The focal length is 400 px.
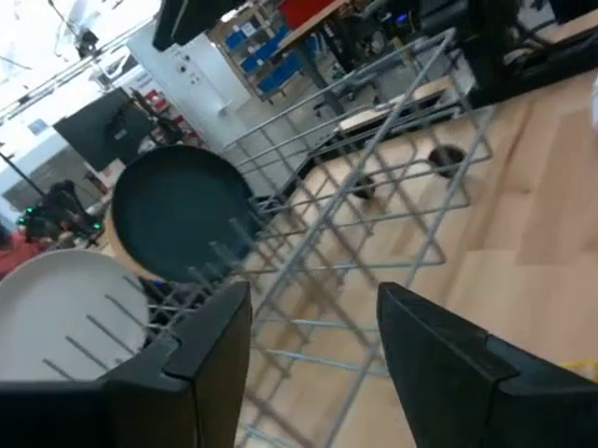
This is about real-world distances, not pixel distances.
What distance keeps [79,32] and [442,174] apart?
5.014 meters

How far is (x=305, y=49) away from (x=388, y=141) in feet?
9.882

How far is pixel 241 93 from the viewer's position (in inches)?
210.54

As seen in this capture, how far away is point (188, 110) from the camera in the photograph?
5.070 meters

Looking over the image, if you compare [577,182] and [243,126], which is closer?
[577,182]

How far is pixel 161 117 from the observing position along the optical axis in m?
3.120

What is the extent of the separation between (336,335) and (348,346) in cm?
2.3

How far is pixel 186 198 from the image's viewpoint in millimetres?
555

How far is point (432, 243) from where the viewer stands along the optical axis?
0.396 meters

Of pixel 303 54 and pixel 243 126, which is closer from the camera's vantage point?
pixel 303 54

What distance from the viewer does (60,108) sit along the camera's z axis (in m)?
4.182

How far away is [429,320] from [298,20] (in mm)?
3225

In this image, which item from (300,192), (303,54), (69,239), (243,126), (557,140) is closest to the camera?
(557,140)

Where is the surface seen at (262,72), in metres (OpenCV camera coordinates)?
(-0.466, -1.895, 5.048)

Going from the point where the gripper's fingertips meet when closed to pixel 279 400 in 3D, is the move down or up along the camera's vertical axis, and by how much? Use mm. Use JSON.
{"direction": "down", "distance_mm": 139}

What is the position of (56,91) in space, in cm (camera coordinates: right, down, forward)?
(-259.2, -141.9, 417.1)

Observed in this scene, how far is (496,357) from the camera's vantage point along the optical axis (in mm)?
67

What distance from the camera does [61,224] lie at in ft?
9.486

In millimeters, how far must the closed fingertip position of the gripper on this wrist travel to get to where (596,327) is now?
225

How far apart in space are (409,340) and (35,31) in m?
5.186

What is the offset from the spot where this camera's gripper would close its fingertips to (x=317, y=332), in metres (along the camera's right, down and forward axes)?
(0.013, 0.089, 0.294)

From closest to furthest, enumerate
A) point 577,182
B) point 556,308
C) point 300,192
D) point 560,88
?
point 556,308 → point 577,182 → point 560,88 → point 300,192

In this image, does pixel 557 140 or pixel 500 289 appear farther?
pixel 557 140

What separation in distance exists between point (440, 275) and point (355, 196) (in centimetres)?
24.0

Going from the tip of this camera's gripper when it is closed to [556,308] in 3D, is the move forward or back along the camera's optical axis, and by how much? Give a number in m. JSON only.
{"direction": "forward", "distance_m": 0.163}

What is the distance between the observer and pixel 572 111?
428 mm

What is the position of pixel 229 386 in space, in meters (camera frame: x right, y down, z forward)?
(-0.013, 0.031, 0.077)
